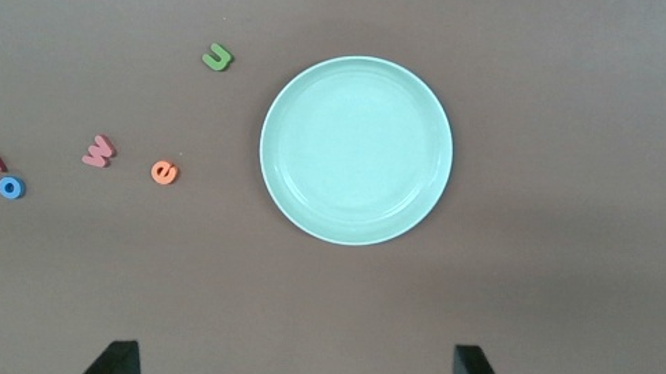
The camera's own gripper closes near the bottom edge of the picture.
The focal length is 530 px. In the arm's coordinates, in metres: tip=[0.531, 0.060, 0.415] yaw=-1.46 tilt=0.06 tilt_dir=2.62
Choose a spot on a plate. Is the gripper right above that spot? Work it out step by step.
Plate: pixel (355, 140)
Spot straight below the gripper: (336, 154)
Gap right in the picture ≈ 0.020 m
Gap up in the picture ≈ 0.015 m
Picture right, in the arm's axes = (cos(yaw), sin(yaw)) = (cos(-1.46), sin(-1.46)) = (0.111, -0.994)
Picture up, in the arm's axes = (-sin(yaw), cos(yaw)) = (0.994, 0.111)
Move = gap right × picture right + gap up × picture up = 0.020 × (0.111, -0.994) + 0.015 × (0.994, 0.111) = (0.017, -0.018) m
New position = tip + move = (0.531, 0.060) + (0.017, -0.018) = (0.548, 0.042) m
Length of the move = √(0.017² + (-0.018)²) = 0.025 m
Lined up (within 0.02 m)? 0.025 ≥ 0.02, so no
